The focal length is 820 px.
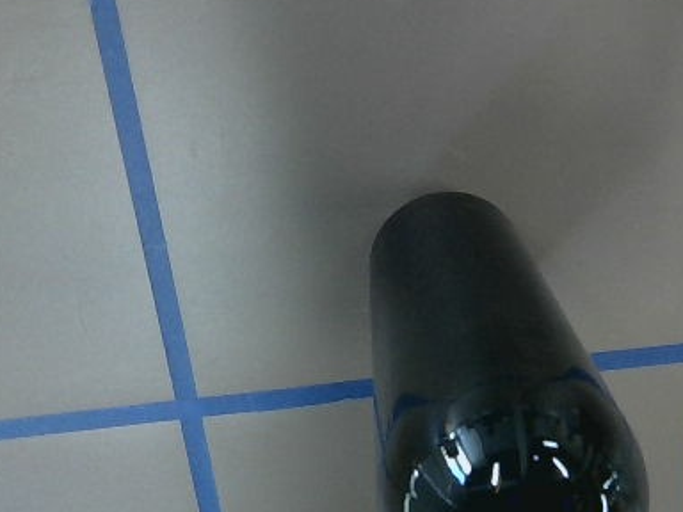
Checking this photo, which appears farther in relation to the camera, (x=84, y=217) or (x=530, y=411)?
(x=84, y=217)

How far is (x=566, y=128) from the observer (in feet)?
1.089

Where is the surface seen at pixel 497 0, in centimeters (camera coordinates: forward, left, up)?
(31.7, -6.0, 9.9)

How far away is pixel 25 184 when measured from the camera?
34.8cm

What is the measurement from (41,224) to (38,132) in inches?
1.52

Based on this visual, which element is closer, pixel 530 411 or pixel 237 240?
pixel 530 411

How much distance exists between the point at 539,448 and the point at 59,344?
25.6 cm

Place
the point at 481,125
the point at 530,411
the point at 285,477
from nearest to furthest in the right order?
the point at 530,411
the point at 481,125
the point at 285,477

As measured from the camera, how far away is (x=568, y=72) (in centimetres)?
32.4

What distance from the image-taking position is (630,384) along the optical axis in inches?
14.54

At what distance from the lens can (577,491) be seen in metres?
0.172

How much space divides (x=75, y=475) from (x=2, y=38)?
7.72 inches

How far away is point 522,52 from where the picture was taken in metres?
0.323

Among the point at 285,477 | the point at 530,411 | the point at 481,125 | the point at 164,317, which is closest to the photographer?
the point at 530,411

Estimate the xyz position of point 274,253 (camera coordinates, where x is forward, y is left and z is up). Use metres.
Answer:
(0.354, 0.028, 0.001)

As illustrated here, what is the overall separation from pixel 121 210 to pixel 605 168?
202mm

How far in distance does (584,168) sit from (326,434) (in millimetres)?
168

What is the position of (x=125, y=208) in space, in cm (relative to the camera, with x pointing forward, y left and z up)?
(35.0, 8.8, 1.9)

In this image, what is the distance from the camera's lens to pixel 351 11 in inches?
12.61

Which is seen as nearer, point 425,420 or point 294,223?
point 425,420

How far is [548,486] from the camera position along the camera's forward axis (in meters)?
0.172

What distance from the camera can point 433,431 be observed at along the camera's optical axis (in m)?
0.188

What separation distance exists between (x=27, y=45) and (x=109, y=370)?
140 millimetres
